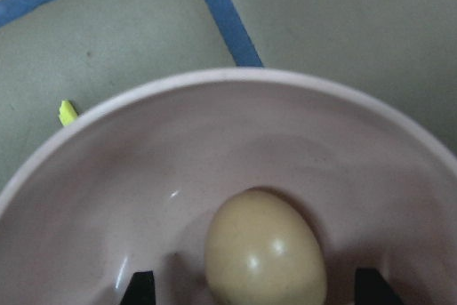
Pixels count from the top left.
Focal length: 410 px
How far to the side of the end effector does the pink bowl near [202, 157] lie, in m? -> left by 0.020 meters
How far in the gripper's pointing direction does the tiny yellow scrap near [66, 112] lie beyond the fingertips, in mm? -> 18 millimeters
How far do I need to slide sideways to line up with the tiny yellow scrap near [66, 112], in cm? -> left by 7.7 centimeters
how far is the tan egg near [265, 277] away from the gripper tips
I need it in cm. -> 2.1 centimeters
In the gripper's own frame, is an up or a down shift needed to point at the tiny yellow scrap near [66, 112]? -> up
